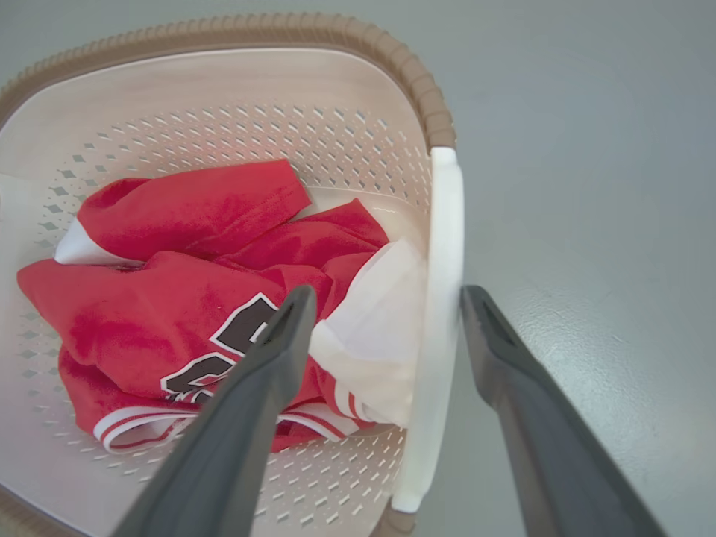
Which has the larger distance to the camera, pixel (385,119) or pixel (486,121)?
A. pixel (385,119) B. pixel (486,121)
B
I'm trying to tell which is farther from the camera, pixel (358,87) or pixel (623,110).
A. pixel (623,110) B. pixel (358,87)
A
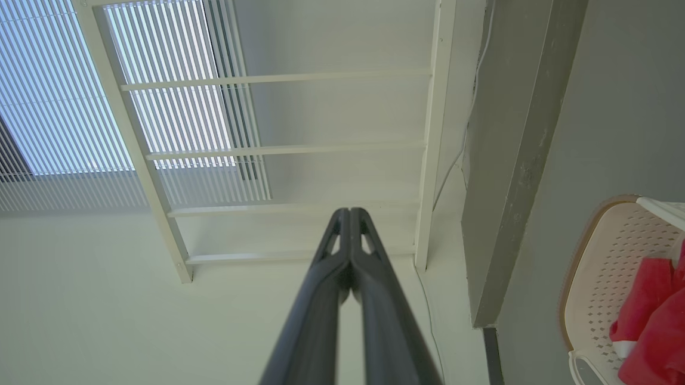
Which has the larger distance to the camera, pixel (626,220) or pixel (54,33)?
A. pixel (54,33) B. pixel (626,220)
A
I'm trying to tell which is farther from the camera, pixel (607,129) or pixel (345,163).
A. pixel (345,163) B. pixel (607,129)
A
